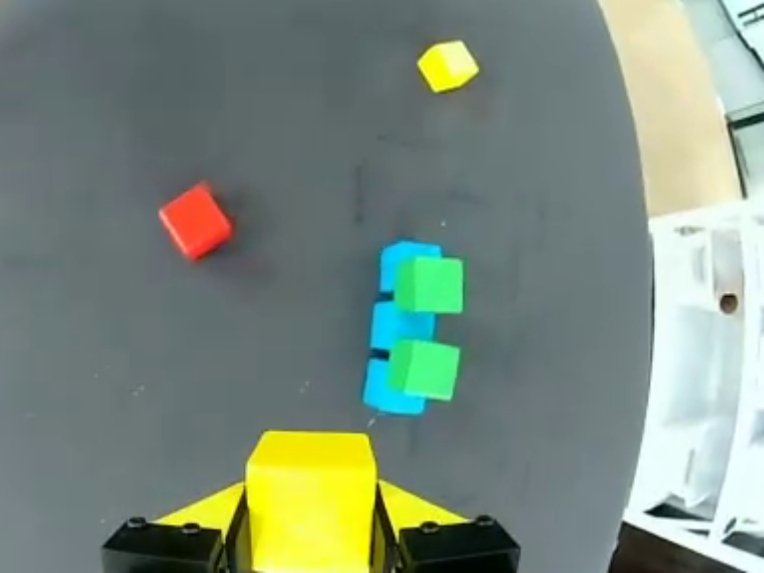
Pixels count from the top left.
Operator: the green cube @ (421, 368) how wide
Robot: Around 3.7cm across.
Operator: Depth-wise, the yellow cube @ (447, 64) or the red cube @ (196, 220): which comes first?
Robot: Pretty sure it's the red cube.
